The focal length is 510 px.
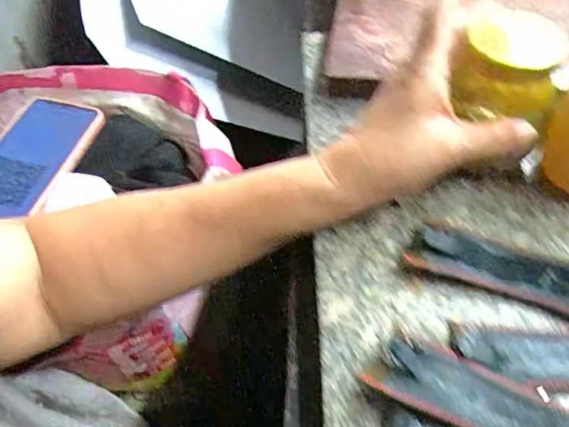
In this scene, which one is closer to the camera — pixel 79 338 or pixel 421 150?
pixel 421 150

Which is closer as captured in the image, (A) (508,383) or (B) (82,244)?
(A) (508,383)

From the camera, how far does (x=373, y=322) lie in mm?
298

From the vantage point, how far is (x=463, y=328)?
0.273m

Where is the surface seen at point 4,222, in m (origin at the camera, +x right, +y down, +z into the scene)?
(-0.180, 0.006, 0.323)

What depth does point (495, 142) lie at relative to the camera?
0.294 metres

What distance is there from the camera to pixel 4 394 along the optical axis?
0.425 m

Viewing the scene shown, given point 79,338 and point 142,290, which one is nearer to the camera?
point 142,290

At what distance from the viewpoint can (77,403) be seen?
0.486m

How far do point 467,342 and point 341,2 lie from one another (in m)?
0.321

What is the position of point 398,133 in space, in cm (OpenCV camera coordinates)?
(6.5, -4.6, 28.9)

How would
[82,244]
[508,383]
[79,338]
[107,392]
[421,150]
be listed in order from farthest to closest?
[107,392]
[79,338]
[82,244]
[421,150]
[508,383]

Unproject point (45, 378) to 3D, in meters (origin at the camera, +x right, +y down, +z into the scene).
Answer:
(-0.216, 0.150, 0.458)

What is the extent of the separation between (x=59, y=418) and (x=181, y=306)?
16.9cm

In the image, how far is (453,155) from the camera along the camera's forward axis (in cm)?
29.5

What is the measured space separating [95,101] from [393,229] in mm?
369

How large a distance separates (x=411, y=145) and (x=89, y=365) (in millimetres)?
331

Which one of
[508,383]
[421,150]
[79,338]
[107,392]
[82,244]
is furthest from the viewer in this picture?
[107,392]

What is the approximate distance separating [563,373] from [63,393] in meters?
0.416

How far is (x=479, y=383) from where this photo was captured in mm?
260

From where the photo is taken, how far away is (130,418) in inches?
20.50

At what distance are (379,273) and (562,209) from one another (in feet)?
0.434

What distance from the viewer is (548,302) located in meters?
0.291
